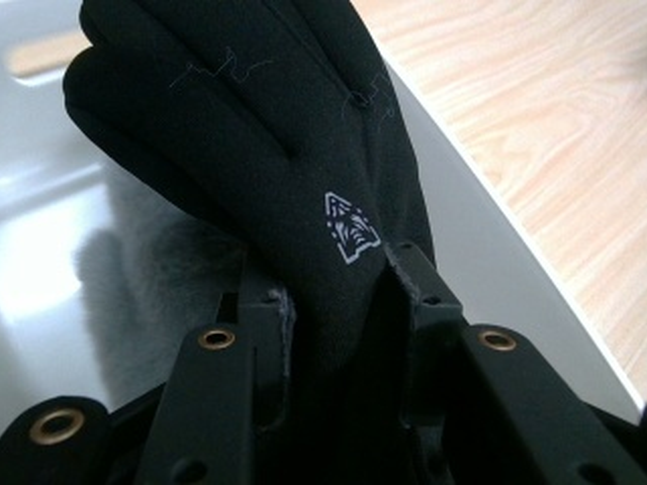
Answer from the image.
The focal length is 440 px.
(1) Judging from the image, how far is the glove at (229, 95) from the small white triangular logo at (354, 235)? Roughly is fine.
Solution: It comes to 4 centimeters.
